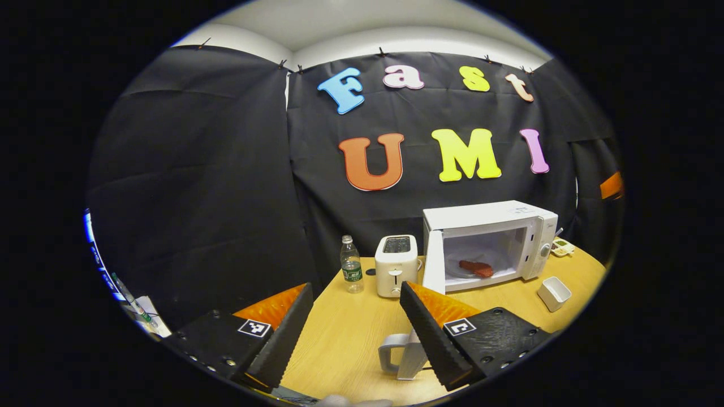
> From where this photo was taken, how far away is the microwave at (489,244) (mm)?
Around 556 mm
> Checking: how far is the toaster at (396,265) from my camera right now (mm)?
Around 436 mm
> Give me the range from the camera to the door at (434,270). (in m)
Around 0.239 m
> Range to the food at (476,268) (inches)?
Around 17.2 in
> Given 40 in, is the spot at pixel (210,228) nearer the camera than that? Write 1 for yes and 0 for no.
1
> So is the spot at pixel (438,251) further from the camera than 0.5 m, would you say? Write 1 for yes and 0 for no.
0
